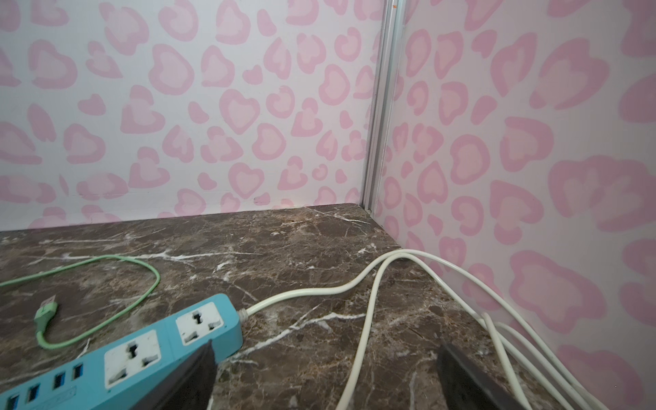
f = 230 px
The along-axis distance from the fingertips to the blue power strip at [106, 380] works out to 33 mm.
Seen from the wrist camera, the blue power strip at [106, 380] is offset from the fingertips by 162 mm left.
According to the wrist camera, the blue power strip at [106, 380] sits relative to the claw's center line at 94 mm down.
